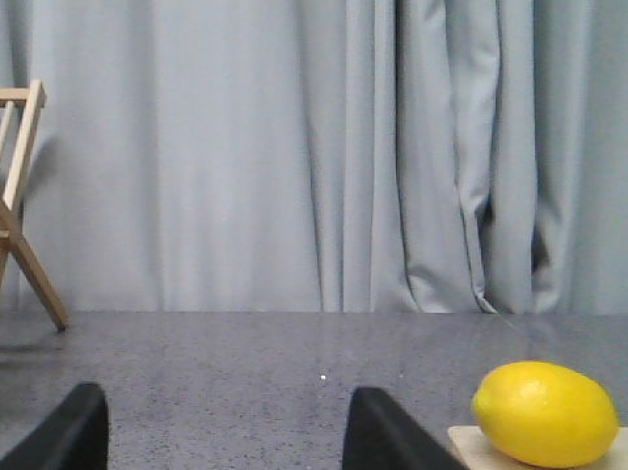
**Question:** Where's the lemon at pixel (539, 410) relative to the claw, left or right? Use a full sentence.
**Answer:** Horizontally, the lemon at pixel (539, 410) is offset from the gripper to the right.

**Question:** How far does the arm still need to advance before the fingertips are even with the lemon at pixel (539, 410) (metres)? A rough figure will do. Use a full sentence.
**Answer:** To be level with the lemon at pixel (539, 410), the gripper must still advance 0.23 metres.

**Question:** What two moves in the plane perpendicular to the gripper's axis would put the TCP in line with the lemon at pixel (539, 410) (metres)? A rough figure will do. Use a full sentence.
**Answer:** It's 0.19 metres right and 0.15 metres down in the gripper's frame.

